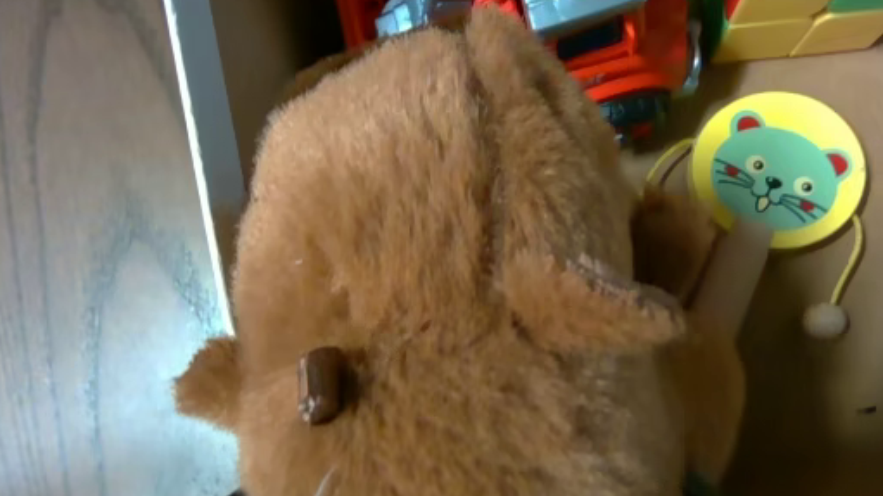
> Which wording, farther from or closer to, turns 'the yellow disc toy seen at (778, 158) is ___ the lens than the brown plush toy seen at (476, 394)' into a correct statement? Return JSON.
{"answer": "farther from"}
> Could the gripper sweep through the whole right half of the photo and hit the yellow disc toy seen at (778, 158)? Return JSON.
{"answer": "yes"}
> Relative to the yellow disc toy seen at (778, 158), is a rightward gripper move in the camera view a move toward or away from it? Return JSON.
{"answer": "toward"}
